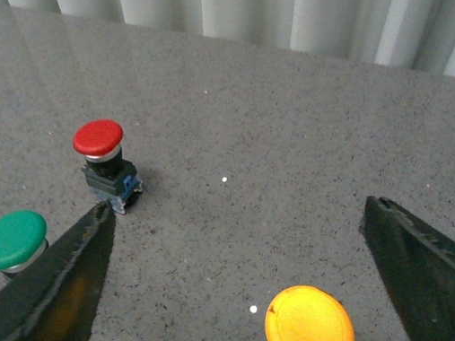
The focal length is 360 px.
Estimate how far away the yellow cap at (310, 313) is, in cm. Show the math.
Actual size ≈ 3.5 cm
Edges: (266, 313), (345, 313)
Apparent size = 345 - 266 = 79 px
Depth = focal length × actual size / apparent size = 360 × 3.5 / 79 = 15.9 cm
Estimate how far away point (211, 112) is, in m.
0.412
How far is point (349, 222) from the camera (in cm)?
28.3
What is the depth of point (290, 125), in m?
0.383
